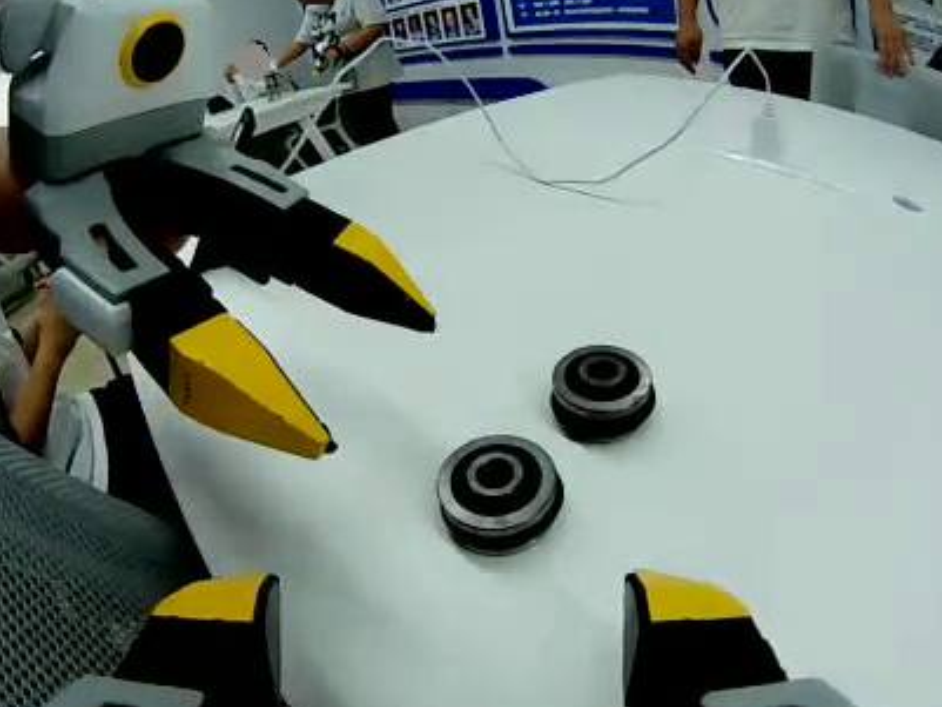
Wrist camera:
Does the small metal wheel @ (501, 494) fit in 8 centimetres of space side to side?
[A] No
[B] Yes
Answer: B
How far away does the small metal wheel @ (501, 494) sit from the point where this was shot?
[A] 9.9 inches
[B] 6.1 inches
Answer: B
